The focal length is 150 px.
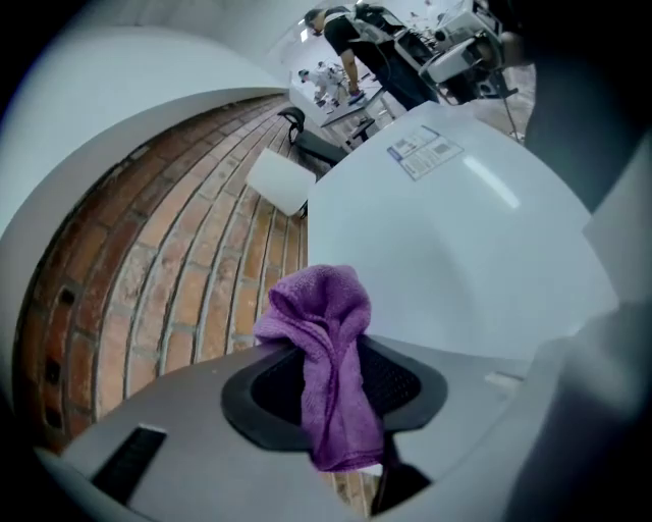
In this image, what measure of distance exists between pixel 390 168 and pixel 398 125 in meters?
0.106

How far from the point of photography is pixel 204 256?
0.928ft

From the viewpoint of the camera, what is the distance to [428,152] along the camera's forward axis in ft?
0.465

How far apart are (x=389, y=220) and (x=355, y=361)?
13.8 centimetres

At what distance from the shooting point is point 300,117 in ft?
2.242

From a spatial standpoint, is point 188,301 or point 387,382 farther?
point 188,301

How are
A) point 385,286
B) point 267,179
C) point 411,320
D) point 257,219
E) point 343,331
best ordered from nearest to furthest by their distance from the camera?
1. point 343,331
2. point 411,320
3. point 385,286
4. point 267,179
5. point 257,219

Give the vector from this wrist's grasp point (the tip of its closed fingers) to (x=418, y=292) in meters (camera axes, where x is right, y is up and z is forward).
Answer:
(0.067, 0.026, 0.008)

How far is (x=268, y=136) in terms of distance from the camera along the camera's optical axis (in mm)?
715

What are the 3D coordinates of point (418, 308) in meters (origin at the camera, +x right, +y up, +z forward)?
(0.074, -0.040, 0.114)

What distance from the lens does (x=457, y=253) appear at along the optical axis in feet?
0.336

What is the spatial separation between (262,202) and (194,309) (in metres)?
0.388

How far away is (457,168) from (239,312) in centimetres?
42.1

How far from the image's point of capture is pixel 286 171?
15.49 inches

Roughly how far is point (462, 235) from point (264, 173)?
43.6cm

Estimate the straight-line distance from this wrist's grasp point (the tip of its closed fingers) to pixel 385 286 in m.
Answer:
0.062

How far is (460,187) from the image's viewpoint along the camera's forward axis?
10.9 cm

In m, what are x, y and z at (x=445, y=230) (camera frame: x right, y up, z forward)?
(0.101, 0.025, 0.114)

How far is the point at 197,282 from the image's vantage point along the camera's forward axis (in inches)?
9.92

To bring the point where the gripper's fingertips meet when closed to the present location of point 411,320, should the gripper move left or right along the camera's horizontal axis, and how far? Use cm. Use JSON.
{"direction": "right", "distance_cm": 6.1}

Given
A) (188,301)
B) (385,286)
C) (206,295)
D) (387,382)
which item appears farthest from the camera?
(206,295)

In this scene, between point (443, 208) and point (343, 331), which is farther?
point (443, 208)

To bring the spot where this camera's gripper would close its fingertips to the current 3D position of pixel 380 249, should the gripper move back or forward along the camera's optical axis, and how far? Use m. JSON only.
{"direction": "forward", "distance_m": 0.047}

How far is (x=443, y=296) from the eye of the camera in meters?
0.103

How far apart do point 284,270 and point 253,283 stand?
10.9cm

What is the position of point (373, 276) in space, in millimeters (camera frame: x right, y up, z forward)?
(46, -18, 154)

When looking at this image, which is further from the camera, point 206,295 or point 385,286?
point 206,295
